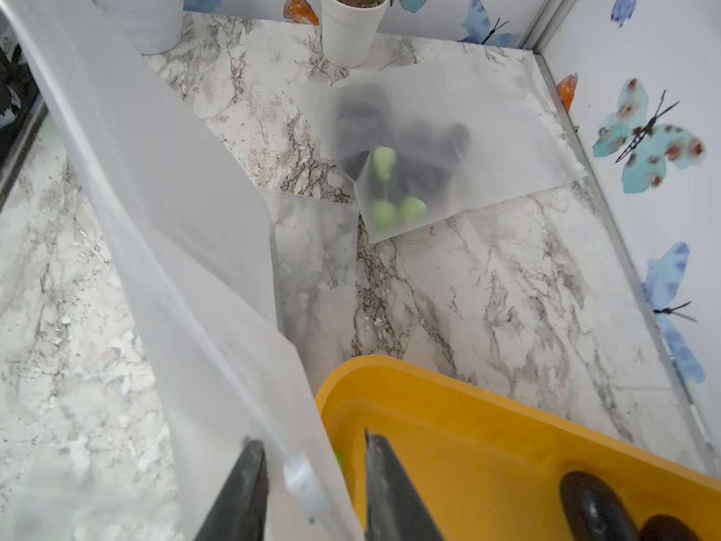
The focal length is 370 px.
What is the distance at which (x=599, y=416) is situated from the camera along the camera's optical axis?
39.6 cm

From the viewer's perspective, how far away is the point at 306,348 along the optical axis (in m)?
0.35

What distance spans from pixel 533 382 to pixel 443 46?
1.611 ft

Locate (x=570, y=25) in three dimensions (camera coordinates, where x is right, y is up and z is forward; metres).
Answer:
(0.327, 0.365, 0.623)

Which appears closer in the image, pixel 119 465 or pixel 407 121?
pixel 119 465

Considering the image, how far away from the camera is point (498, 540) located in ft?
1.07

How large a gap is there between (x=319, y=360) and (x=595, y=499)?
235mm

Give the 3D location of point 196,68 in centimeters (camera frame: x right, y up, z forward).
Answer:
(-22.9, 26.2, 46.8)

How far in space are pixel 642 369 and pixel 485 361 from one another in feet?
0.56

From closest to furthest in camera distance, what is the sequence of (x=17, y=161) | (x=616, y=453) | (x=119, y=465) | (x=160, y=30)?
(x=119, y=465) < (x=616, y=453) < (x=17, y=161) < (x=160, y=30)

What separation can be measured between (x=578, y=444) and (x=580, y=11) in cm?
59.8

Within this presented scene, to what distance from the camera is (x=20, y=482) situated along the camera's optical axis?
0.25m

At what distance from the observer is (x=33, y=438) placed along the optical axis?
0.26 metres

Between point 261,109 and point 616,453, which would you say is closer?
point 616,453

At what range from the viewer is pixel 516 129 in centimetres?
54.0

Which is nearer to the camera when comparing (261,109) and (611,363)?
(611,363)

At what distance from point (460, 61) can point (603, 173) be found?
0.26 meters

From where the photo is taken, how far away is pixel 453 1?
621mm

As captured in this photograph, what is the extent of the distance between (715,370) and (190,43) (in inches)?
28.16

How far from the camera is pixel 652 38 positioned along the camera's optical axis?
19.82 inches

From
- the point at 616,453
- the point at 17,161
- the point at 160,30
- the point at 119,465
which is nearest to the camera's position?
the point at 119,465

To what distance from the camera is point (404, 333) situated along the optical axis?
0.38 metres

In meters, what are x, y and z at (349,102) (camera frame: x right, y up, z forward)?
(-0.018, 0.219, 0.502)
